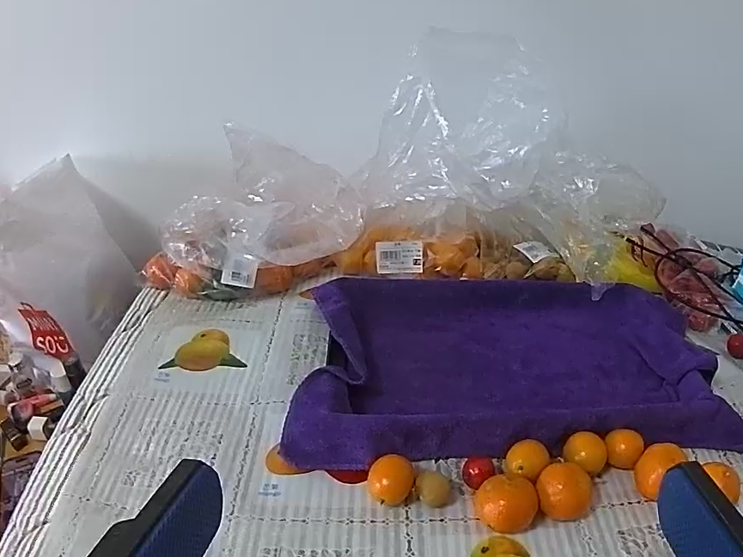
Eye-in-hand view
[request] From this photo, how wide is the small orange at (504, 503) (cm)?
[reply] It measures about 4.2 cm.
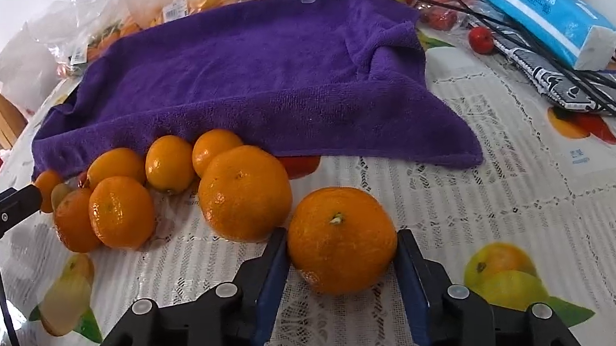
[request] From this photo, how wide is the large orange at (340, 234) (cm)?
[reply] It measures about 4.0 cm.
